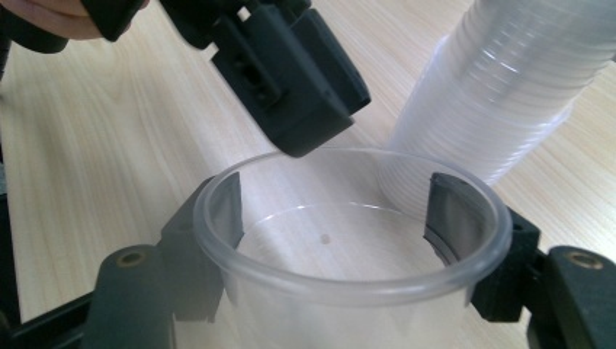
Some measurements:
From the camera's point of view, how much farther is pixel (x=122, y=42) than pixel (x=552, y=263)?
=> 21.2cm
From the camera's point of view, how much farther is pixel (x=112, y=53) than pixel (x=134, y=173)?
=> 6.4cm
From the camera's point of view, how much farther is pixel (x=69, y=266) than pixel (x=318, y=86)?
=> 8.0cm
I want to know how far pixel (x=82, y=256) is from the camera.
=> 16.9cm
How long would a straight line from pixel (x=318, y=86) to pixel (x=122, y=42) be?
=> 26.8cm
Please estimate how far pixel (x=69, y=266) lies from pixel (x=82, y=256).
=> 0.7cm
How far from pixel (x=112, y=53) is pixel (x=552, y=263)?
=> 32.0cm
